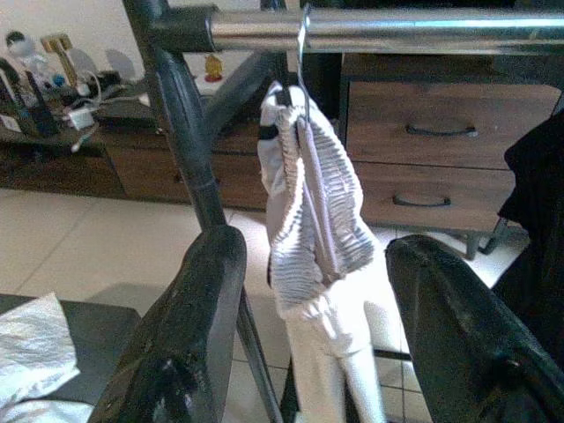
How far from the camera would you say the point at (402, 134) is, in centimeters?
85.2cm
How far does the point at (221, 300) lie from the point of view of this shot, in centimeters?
7.2cm
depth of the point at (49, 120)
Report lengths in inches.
47.2in
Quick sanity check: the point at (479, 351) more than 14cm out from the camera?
No
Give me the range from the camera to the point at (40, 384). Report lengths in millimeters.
559mm
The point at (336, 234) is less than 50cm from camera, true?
Yes
